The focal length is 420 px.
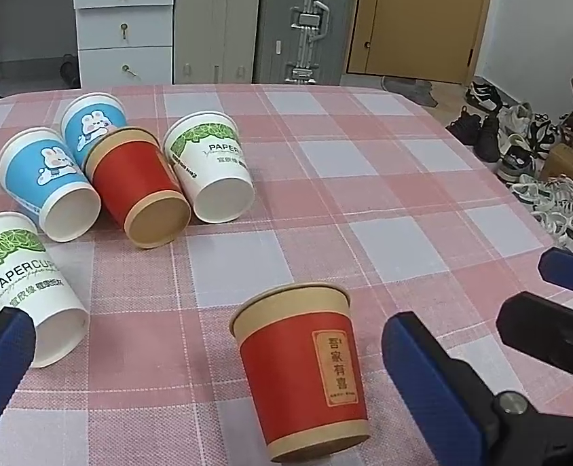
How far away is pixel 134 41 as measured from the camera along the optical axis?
4.635ft

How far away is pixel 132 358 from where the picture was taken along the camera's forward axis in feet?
0.818

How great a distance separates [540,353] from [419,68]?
3.115 m

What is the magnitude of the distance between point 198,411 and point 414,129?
0.497 metres

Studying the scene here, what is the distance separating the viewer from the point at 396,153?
515 millimetres

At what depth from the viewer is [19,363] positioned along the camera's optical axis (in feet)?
0.304

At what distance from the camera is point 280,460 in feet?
0.656

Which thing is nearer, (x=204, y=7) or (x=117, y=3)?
(x=117, y=3)

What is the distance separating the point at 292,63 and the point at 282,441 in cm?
165.9

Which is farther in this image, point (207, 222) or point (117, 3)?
point (117, 3)

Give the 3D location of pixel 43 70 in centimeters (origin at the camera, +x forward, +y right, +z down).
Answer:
(185.0, -128.4, -87.1)

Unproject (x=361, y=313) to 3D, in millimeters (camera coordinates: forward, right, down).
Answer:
(308, 57, 60)

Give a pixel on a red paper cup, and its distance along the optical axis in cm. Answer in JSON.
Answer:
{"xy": [304, 373], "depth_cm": 19.9}

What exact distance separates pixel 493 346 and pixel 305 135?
0.337 metres

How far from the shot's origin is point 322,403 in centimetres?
19.1

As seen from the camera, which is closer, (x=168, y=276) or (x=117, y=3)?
(x=168, y=276)

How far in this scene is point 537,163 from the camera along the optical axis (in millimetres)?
1687

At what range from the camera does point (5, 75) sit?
1.784 m

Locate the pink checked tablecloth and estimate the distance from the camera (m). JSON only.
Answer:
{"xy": [355, 186], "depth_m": 0.441}
